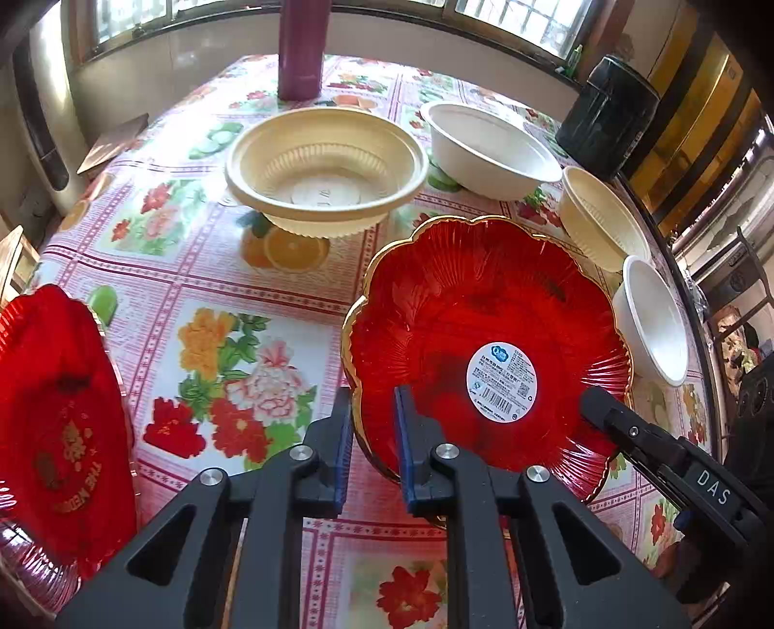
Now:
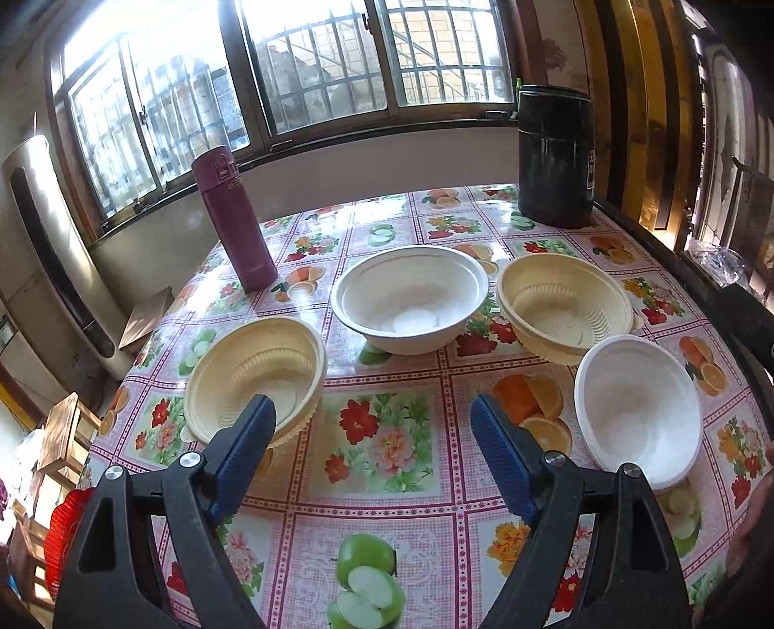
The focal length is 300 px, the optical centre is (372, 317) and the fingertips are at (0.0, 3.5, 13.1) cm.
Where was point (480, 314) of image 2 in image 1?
[533, 194]
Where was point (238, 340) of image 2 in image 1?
[297, 122]
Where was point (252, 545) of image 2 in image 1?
[299, 360]
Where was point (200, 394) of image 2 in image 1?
[242, 162]
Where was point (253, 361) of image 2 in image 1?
[307, 150]
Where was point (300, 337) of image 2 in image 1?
[381, 137]
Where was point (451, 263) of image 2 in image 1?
[520, 142]
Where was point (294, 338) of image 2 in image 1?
[371, 139]
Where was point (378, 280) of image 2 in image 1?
[452, 124]
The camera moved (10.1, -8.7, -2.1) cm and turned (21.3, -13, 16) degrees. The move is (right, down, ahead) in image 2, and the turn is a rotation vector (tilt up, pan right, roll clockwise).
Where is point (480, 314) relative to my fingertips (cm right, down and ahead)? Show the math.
Match in image 1: (533, 194)
Lens distortion: too large to triangulate
Depth ≈ 30.6 cm
Right of the camera ≈ 11.6 cm
Down from the camera ≈ -0.3 cm
Offset = (right, down, depth) − fingertips = (11.6, -0.3, 30.6) − (0.0, 3.5, 13.1) = (11.6, -3.8, 17.5) cm
Would closing now pinch that exact spot? no
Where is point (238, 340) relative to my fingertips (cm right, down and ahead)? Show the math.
Match in image 1: (297, 122)
Lens distortion: noticeable, but triangulation still works here
Corrected for the turn = (297, 122) rotated by (-21.3, 13, -16) degrees = (344, 272)
Shift in x = 344 − 238 = 106 px
Pixels from centre = 344 − 372 = -28 px
Depth = (focal length × move right − pixels from centre × move ahead) / shift = (300 × 10.1 − (-28) × (-2.1)) / 106 = (3030 − 58.8) / 106 = 2971.2 / 106 = 28.0 cm
Right of the camera ≈ -13.5 cm
Down from the camera ≈ 2.3 cm
Offset = (right, down, depth) − fingertips = (-13.5, 2.3, 28.0) − (0.0, 3.5, 13.1) = (-13.5, -1.2, 14.9) cm
Would closing now pinch that exact spot? no
